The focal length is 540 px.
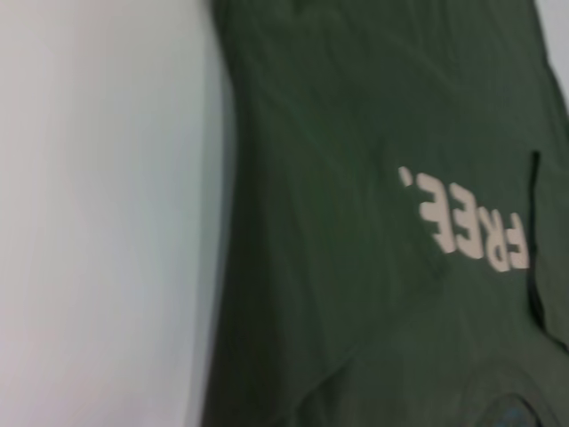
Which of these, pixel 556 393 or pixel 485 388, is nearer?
pixel 485 388

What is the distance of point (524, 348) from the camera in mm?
386

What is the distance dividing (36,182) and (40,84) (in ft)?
0.122

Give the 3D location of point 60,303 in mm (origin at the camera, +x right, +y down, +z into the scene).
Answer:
(-72, 29, 179)

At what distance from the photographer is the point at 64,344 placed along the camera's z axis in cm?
17.7

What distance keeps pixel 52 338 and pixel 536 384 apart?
33.7cm

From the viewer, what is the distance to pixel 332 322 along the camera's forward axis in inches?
9.77

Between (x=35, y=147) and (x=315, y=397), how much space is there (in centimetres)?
15.1

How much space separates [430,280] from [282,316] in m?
0.123

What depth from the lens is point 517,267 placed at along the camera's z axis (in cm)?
41.2

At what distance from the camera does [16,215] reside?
0.177 metres

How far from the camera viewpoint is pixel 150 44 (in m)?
0.233

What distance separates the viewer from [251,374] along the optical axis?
0.220 meters

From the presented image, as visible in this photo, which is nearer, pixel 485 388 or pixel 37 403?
pixel 37 403

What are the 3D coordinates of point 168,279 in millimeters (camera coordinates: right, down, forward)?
(-42, 24, 209)

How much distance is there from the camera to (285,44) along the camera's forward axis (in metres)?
0.289

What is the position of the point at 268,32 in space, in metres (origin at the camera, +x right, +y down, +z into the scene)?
(-0.005, -0.096, 0.283)

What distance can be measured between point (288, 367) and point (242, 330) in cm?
2.6

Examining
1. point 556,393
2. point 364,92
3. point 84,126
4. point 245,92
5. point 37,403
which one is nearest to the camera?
point 37,403

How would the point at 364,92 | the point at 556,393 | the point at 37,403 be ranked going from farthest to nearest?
the point at 556,393 → the point at 364,92 → the point at 37,403

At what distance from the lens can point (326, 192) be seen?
27.4cm

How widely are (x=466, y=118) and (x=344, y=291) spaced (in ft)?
0.740

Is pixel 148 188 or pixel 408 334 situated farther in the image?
pixel 408 334
